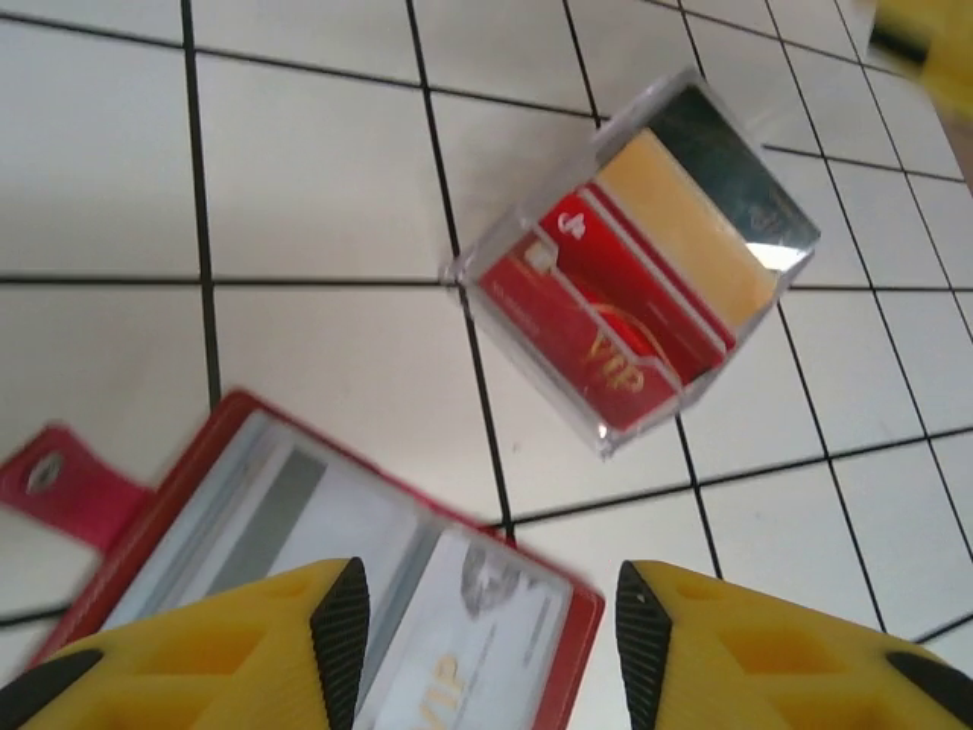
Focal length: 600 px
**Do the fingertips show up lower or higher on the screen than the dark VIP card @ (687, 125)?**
lower

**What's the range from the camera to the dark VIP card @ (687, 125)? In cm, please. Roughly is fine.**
25

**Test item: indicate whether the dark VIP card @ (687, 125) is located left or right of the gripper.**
right

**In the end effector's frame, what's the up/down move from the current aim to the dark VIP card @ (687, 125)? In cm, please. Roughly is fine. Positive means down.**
-5

